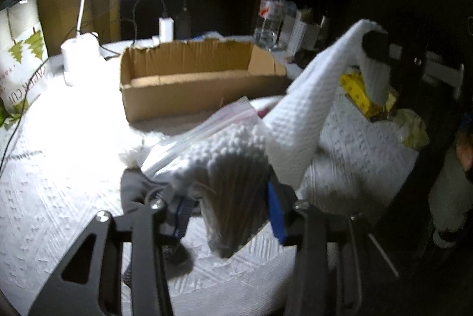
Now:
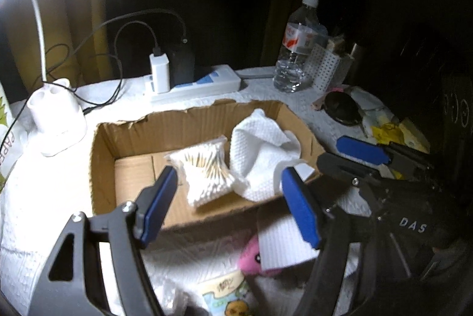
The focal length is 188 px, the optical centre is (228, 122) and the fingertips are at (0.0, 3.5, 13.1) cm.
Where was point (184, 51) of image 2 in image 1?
[184, 16]
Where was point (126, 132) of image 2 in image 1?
[143, 56]
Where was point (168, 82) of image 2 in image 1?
[172, 36]
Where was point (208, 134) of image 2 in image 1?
[200, 65]
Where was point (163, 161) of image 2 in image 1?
[167, 80]
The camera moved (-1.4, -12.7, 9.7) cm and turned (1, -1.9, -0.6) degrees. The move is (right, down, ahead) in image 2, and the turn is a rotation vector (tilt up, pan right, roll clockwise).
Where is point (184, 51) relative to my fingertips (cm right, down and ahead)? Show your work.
Match in image 1: (184, 16)
Lens distortion: too large to triangulate
Estimated depth ~ 29.6 cm
Right of the camera ~ -7.4 cm
Down from the camera ~ -12.1 cm
Offset = (right, down, depth) - fingertips = (-7.4, -12.1, 29.6) - (0.0, 3.5, 13.1) = (-7.4, -15.6, 16.5) cm
Between the fingers? no
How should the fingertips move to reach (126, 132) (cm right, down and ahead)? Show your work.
Match in image 1: (143, 56)
Lens distortion: too large to triangulate
Estimated depth ~ 20.7 cm
Right of the camera ~ -12.6 cm
Down from the camera ~ 1.2 cm
Offset = (right, down, depth) - fingertips = (-12.6, 1.2, 20.7) - (0.0, 3.5, 13.1) = (-12.6, -2.3, 7.6) cm
Between the fingers? no
